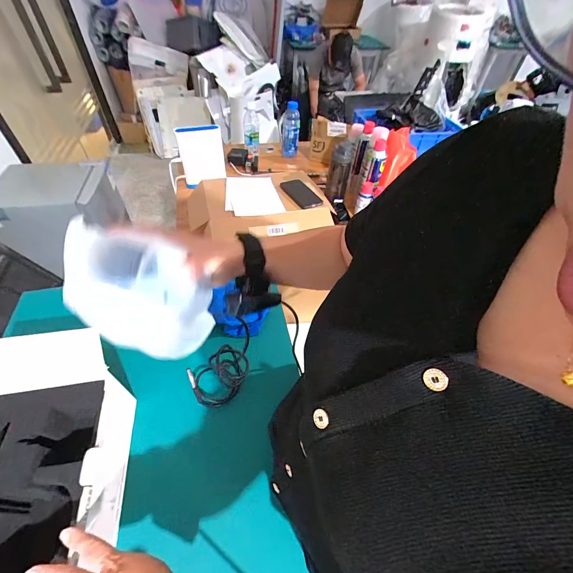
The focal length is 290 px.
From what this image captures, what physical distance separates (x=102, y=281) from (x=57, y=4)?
2.272m

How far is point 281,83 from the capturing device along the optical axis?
2048mm

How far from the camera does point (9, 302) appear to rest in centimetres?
87.0

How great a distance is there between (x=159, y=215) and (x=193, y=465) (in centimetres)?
175.7

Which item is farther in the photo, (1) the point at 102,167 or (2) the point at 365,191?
(1) the point at 102,167

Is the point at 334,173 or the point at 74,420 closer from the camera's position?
the point at 74,420

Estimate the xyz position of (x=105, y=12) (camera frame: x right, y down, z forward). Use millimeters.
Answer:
(-1010, -1530, 1623)

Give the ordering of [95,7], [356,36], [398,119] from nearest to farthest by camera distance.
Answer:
[398,119], [95,7], [356,36]

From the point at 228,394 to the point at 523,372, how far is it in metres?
0.493

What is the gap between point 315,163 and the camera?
1.248m

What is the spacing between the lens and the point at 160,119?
197.7 cm

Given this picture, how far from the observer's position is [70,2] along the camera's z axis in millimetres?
1650

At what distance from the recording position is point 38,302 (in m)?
0.669

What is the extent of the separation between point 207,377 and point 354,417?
334 millimetres

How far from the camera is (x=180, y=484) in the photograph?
472 mm

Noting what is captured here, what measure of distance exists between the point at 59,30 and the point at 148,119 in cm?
55.9

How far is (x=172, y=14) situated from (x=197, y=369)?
187.8cm

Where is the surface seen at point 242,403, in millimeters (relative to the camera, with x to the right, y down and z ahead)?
(-85, 230, 570)

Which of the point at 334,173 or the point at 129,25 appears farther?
the point at 129,25

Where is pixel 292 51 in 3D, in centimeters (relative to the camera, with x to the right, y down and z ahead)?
(4.3, -166.6, 206.4)

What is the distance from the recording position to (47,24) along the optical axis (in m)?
1.490

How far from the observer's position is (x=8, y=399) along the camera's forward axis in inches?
17.48

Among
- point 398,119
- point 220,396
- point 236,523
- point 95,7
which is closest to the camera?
point 236,523
